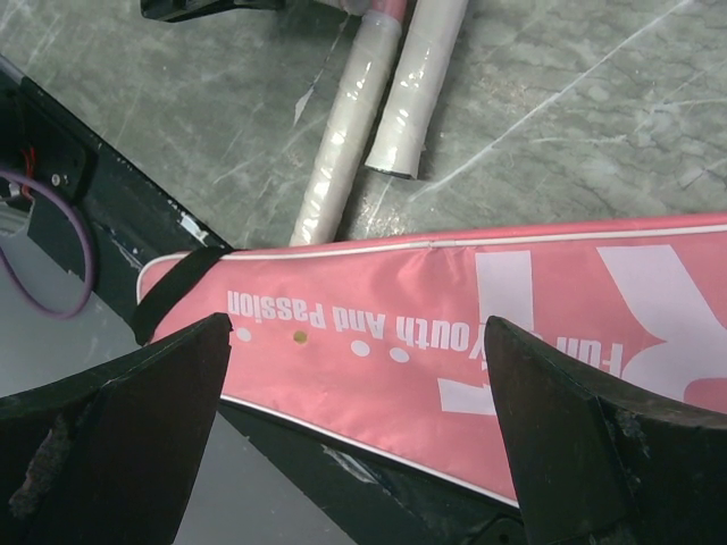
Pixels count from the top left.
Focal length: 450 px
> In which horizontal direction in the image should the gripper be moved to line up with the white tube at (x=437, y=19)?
Right.
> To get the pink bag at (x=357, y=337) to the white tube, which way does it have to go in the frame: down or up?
Up.
